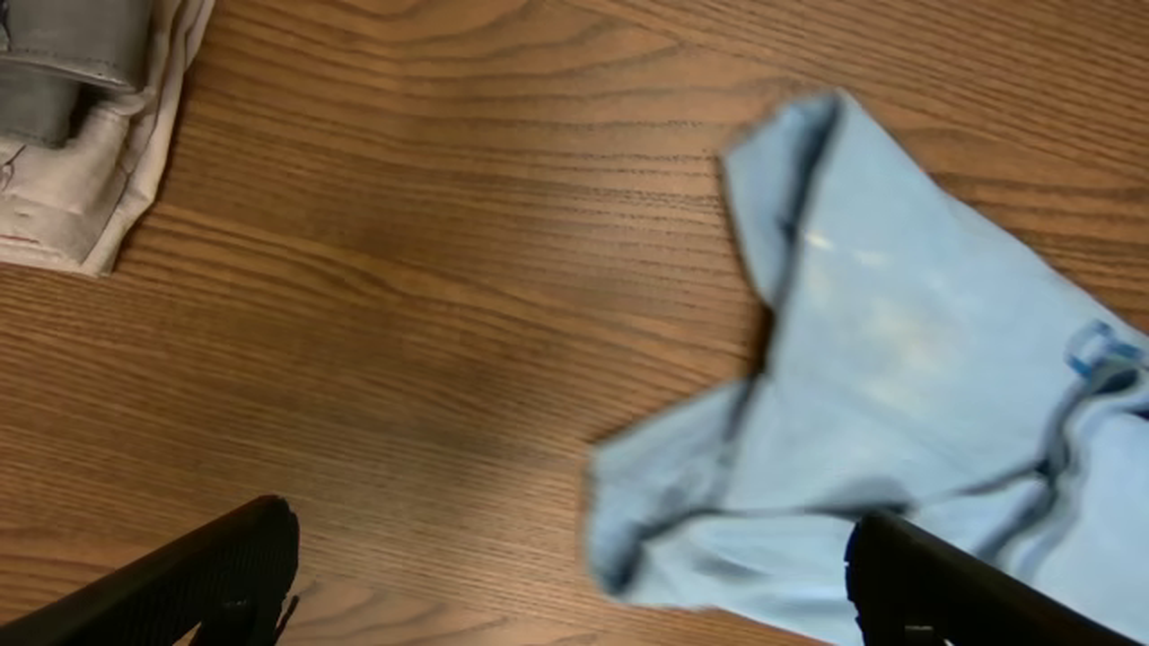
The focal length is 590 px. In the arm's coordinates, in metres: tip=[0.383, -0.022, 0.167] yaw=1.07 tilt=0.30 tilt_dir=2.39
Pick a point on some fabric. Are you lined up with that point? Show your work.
Fabric: at (943, 404)
Spot straight below the gripper: (546, 334)
Error right in the image ≈ 0.182 m
Error up in the image ≈ -0.032 m
Image right, in the arm's axes = (cos(yaw), sin(yaw)) = (cos(1.07), sin(1.07)) = (0.480, 0.877)
Image up, in the arm's axes = (-sin(yaw), cos(yaw)) = (-0.877, 0.480)
Move = error right × image right + error up × image up = 0.182 × (0.480, 0.877) + (-0.032) × (-0.877, 0.480) = (0.115, 0.144) m
Goal = tip + move = (0.383, -0.022) + (0.115, 0.144) = (0.498, 0.122) m
Distance to move = √(0.115² + 0.144²) = 0.184 m
Lined up (within 0.02 m)? 0.184 ≥ 0.02, so no
